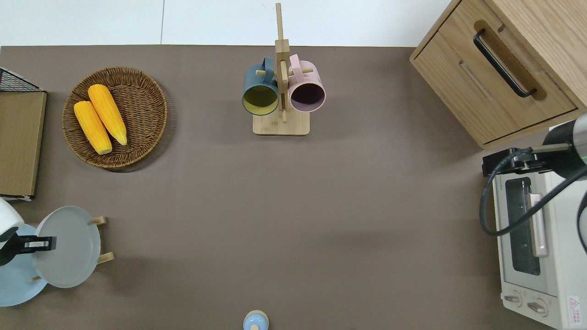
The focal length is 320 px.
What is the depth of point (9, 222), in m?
0.510
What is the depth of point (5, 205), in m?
0.520
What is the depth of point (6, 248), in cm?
54.5
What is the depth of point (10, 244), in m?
0.552
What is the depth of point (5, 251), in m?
0.544
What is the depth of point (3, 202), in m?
0.521
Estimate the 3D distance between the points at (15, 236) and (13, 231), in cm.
6.6
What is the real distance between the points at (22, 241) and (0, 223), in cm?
9.3
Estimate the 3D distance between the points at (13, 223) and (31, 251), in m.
0.155
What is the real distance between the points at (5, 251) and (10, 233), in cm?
5.4
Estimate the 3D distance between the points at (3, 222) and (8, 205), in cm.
3.2
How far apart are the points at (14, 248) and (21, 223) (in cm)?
7.8
